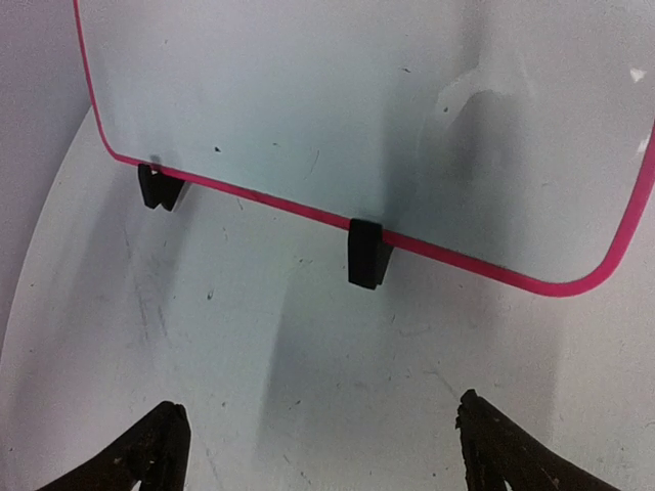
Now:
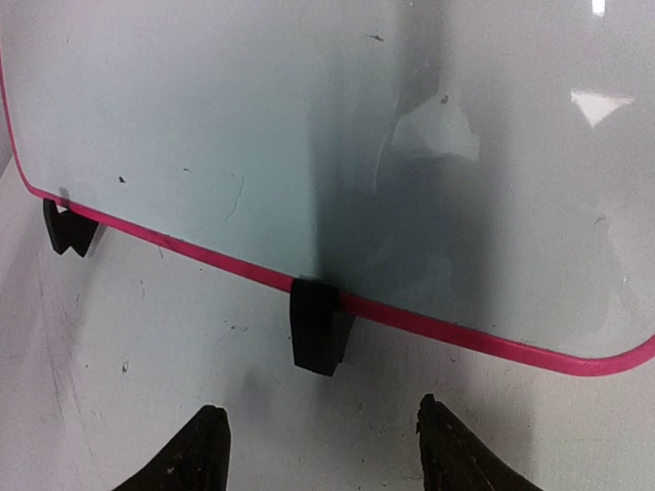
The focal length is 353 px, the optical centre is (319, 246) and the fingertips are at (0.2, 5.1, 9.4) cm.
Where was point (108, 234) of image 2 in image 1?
[192, 193]
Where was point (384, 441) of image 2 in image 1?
[409, 342]
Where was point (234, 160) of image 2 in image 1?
[309, 140]
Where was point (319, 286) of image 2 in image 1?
[368, 225]
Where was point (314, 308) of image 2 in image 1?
[365, 240]
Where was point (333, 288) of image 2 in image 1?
[377, 226]
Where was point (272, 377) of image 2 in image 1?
[329, 295]
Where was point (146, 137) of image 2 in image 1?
[240, 121]
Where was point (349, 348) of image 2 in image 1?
[388, 272]
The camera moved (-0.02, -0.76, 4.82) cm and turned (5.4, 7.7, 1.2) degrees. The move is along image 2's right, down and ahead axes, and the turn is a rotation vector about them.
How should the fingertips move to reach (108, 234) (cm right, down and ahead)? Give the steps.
In image 1: (192, 193)
Lens distortion: too large to triangulate
Depth by eye ≈ 18.6 cm
Right of the camera ≈ -12.7 cm
Down from the camera ≈ -0.7 cm
From the fingertips = (right, down, depth) − fingertips = (-12.7, -0.7, 18.6) − (0.2, 5.1, 9.4) = (-12.9, -5.8, 9.2) cm
Is that point where the fingertips would close? no
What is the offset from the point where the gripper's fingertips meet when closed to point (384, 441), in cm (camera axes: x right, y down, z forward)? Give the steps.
In image 1: (409, 342)
Lens distortion: too large to triangulate
Depth by eye ≈ 10.4 cm
Right of the camera ≈ 2.1 cm
Down from the camera ≈ 6.5 cm
From the fingertips = (right, down, depth) − fingertips = (2.1, 6.5, 10.4) − (0.2, 5.1, 9.4) = (1.9, 1.4, 1.0) cm
Is that point where the fingertips would close? maybe
